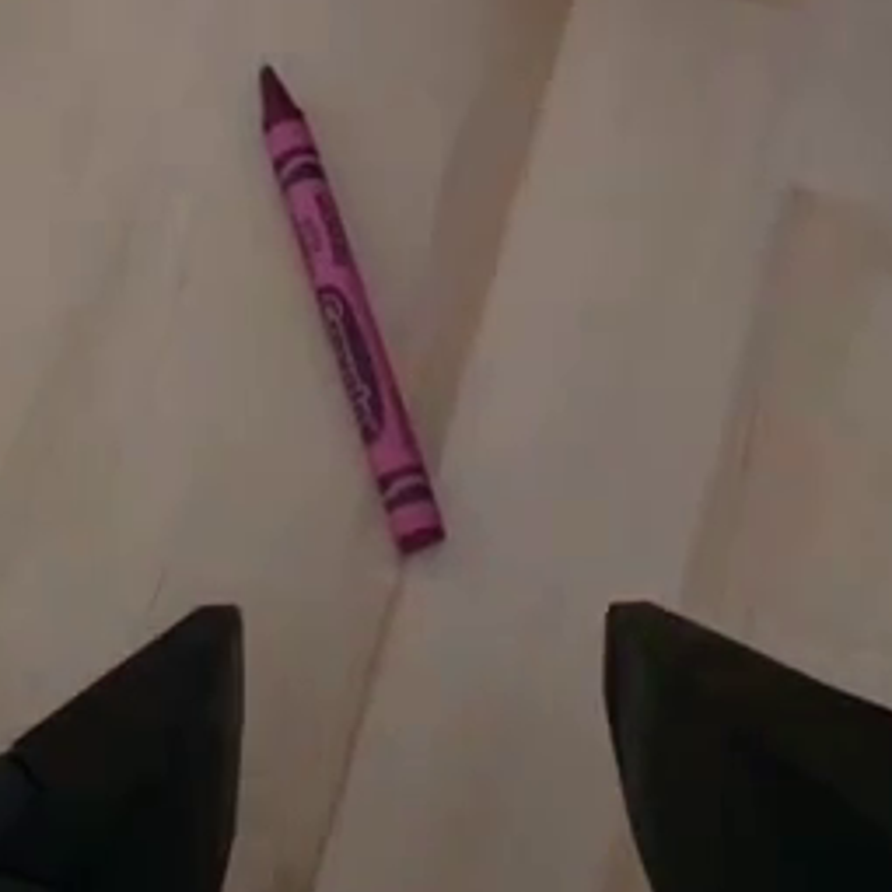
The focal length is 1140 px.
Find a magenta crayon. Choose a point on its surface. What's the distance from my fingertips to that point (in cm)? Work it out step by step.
Where the fingertips would meet: at (442, 667), depth ≈ 11.0 cm
Magenta crayon: at (348, 316), depth ≈ 19.8 cm
Forward = object depth - fingertip depth = 19.8 - 11.0 = 8.8 cm
Right of the fingertips ≈ -0.8 cm
Down from the fingertips ≈ -4.6 cm
Total distance = √(forward² + right² + down²) = √(8.8² + (-0.8)² + (-4.6)²) = 10.0 cm
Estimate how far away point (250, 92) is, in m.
0.21
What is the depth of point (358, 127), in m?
0.21
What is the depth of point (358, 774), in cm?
19.0
